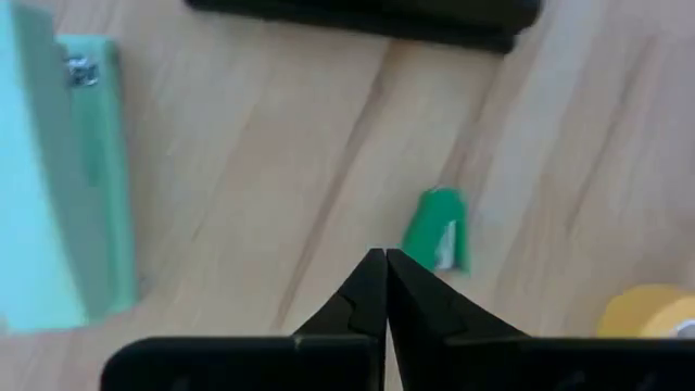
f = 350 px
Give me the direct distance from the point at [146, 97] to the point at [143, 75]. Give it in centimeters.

1.0 cm

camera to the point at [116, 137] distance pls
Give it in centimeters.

15.5 cm

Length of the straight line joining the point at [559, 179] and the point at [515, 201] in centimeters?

2.6 cm

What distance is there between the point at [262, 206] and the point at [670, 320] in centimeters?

19.0 cm

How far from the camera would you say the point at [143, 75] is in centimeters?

16.1 cm

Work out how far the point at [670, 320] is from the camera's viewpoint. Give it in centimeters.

15.4 cm

